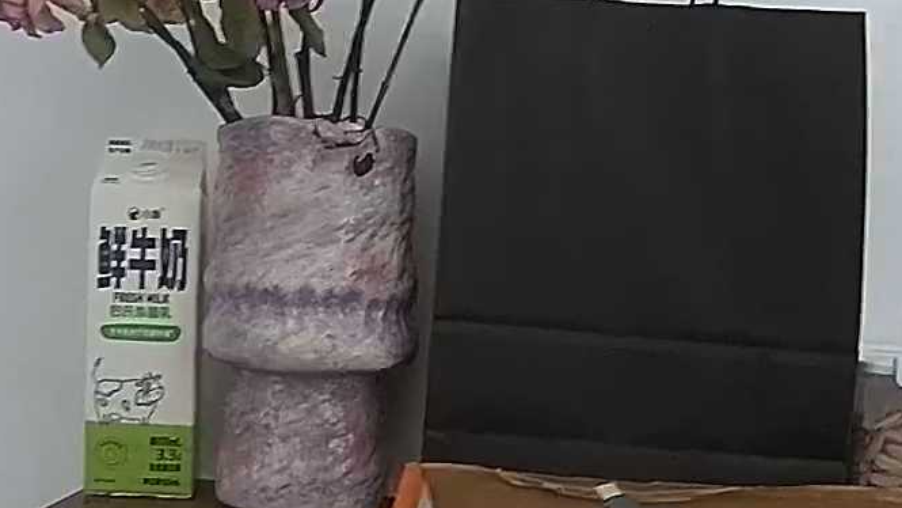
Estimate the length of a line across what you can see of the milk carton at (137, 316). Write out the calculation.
Actual span ≈ 7.2 cm
Edge pixels: (88, 315), (198, 319)
Apparent span = √((198 − 88)² + (319 − 315)²) = 110 px
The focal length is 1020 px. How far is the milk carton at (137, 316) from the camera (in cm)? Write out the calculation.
Distance from the camera = focal length × actual span ÷ apparent span = 1020 × 7.2 ÷ 110 = 66.8 cm
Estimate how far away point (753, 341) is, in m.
0.547
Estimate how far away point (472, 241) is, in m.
0.582
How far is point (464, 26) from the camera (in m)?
0.579
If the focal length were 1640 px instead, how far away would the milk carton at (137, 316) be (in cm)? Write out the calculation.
Distance from the camera = focal length × actual span ÷ apparent span = 1640 × 7.2 ÷ 110 = 107.3 cm
